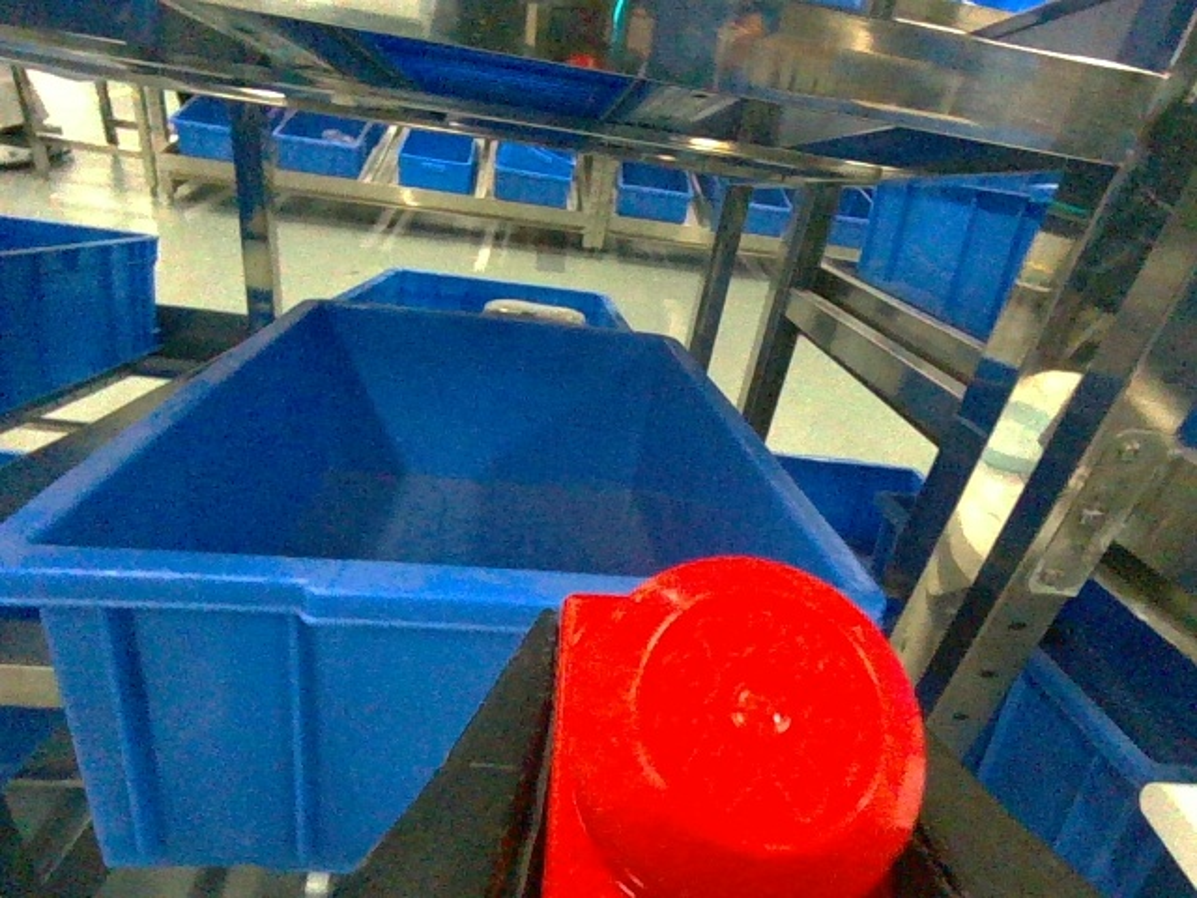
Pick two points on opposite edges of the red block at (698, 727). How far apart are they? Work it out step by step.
Actual span: about 3.1 cm
Endpoints: (556, 727), (921, 727)
Apparent span = 921 - 556 = 365 px
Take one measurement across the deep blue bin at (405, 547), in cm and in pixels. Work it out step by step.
Actual span: about 43.2 cm
Endpoints: (65, 710), (722, 397)
Apparent span = sqrt((722 - 65)^2 + (710 - 397)^2) = 728 px
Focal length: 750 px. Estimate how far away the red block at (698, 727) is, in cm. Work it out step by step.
Distance = focal length * actual span / apparent span = 750 * 3.1 / 365 = 6.4 cm
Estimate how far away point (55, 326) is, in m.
0.87
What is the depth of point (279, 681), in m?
0.29
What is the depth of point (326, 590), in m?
0.27
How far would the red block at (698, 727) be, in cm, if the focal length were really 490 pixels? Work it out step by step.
Distance = focal length * actual span / apparent span = 490 * 3.1 / 365 = 4.2 cm
